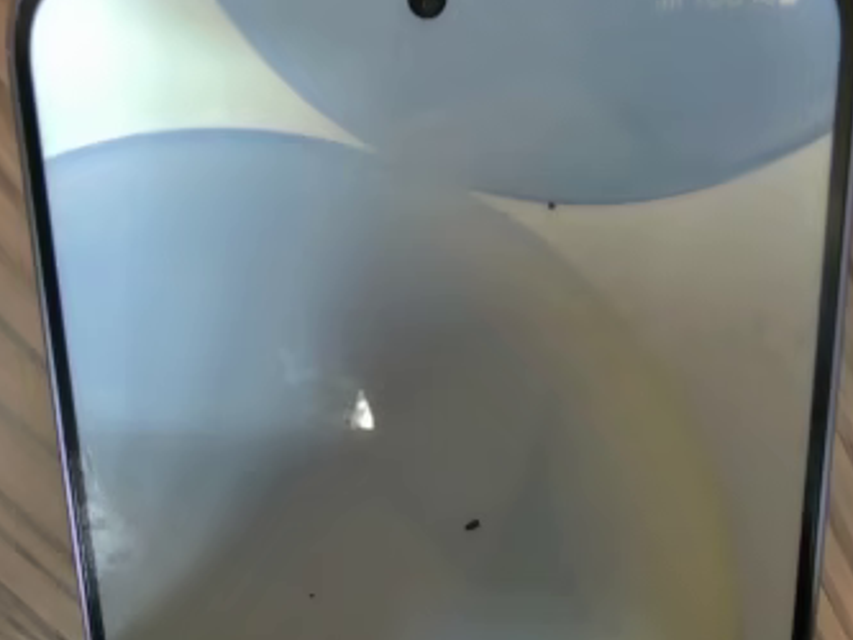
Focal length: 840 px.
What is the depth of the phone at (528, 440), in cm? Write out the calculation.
True size: about 7.3 cm
Endpoints: (62, 440), (828, 440)
Size in the image = 828 - 62 = 766 px
Depth = focal length * true size / size in the image = 840 * 7.3 / 766 = 8.0 cm
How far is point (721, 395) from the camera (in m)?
0.077
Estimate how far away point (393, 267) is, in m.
0.075
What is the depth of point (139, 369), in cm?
7.8
